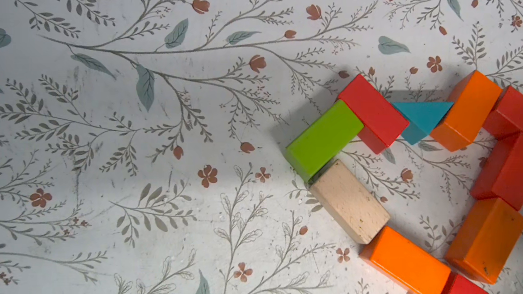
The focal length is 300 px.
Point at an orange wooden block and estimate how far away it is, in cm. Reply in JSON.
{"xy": [391, 253], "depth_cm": 23.0}
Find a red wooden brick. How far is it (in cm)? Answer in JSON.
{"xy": [515, 116], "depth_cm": 26.3}
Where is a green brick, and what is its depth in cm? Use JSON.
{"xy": [322, 140], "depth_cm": 23.9}
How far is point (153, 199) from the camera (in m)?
0.245
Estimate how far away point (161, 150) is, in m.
0.253
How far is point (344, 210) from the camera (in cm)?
23.2
